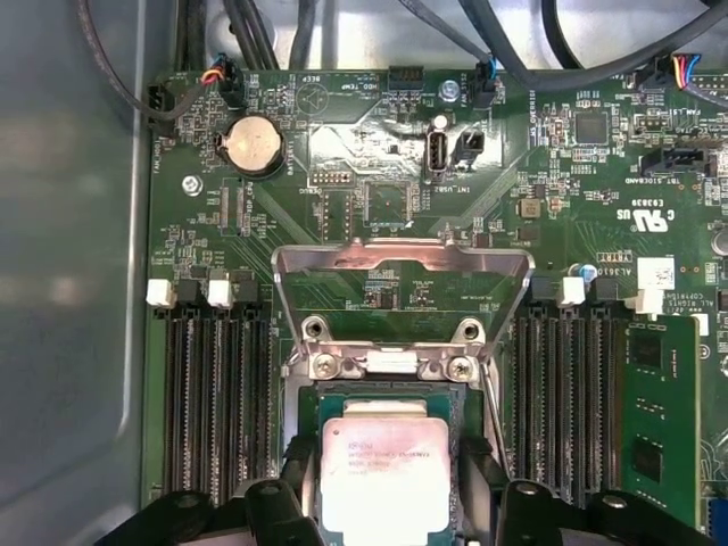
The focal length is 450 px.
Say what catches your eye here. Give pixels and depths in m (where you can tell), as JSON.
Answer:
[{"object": "green card", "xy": [660, 421], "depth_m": 0.135}, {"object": "coin battery", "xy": [250, 146], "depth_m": 0.161}, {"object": "cpu cover", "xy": [393, 249]}]

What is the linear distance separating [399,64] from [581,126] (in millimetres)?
74

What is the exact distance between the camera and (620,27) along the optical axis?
17.7 centimetres

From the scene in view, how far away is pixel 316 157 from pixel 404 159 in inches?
1.26

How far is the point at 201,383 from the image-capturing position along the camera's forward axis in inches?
6.34

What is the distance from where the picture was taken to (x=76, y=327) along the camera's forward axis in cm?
13.1

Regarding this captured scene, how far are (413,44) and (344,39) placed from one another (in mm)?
28

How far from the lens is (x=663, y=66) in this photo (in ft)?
0.496

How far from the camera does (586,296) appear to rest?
0.148m

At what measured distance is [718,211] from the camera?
0.160 meters

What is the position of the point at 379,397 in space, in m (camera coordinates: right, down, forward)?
(0.006, 0.041, 0.156)

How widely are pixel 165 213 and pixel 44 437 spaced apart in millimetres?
82

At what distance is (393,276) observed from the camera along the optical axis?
0.163 m

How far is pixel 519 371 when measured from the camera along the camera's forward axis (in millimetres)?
158

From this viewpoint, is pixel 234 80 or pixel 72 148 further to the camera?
pixel 234 80

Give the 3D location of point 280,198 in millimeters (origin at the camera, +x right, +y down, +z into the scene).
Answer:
(-30, -29, 165)
